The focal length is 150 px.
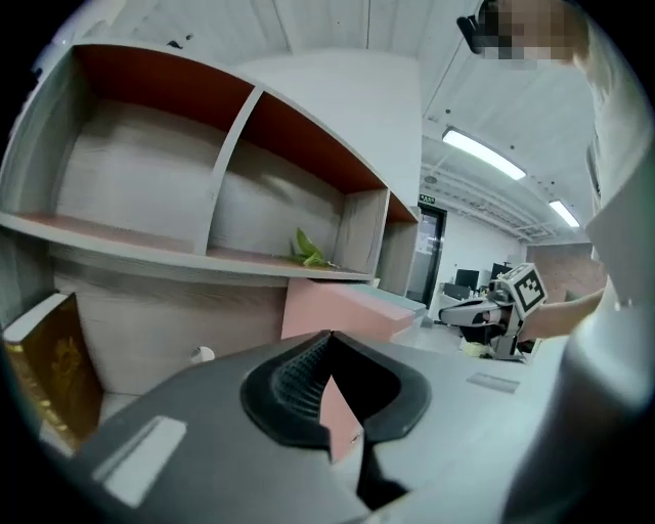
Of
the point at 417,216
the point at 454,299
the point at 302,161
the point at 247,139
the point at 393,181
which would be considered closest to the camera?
the point at 247,139

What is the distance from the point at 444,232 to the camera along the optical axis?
3014mm

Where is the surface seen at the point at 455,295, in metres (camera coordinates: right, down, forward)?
(2.418, 0.694, 2.426)

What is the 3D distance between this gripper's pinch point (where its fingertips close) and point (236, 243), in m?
0.235

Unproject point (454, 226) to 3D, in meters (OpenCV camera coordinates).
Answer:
(2.926, -0.755, 2.981)

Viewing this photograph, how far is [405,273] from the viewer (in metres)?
0.494

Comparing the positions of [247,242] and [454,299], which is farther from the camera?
[454,299]

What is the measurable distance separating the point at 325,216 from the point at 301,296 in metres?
0.200

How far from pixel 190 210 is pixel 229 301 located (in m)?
0.169

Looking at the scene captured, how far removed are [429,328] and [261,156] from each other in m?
3.717

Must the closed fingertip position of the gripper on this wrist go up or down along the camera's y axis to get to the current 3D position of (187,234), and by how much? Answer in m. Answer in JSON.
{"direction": "up", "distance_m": 0.092}

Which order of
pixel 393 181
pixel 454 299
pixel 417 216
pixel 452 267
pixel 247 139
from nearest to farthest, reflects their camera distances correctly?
pixel 247 139 → pixel 417 216 → pixel 393 181 → pixel 454 299 → pixel 452 267

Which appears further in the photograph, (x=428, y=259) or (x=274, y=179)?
(x=428, y=259)

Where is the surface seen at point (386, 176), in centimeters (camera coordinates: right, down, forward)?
(22.8, -33.1, 55.5)

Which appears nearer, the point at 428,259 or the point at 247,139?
the point at 247,139

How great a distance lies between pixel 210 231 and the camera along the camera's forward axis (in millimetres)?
215

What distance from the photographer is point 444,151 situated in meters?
1.580

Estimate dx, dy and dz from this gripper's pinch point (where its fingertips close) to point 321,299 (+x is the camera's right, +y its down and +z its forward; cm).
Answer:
(-2.0, 1.2, 13.4)

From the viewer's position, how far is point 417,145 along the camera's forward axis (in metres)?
0.595

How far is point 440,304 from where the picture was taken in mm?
2993

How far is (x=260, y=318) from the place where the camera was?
0.294 m

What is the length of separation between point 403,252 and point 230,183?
52.4 cm

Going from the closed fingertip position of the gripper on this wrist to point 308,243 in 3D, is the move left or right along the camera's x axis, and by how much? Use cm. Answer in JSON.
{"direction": "left", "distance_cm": 4.7}

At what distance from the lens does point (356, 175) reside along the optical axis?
0.300 m

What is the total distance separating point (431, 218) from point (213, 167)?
3.932 metres

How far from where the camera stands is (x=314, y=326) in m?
0.255

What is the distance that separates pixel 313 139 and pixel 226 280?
281 mm
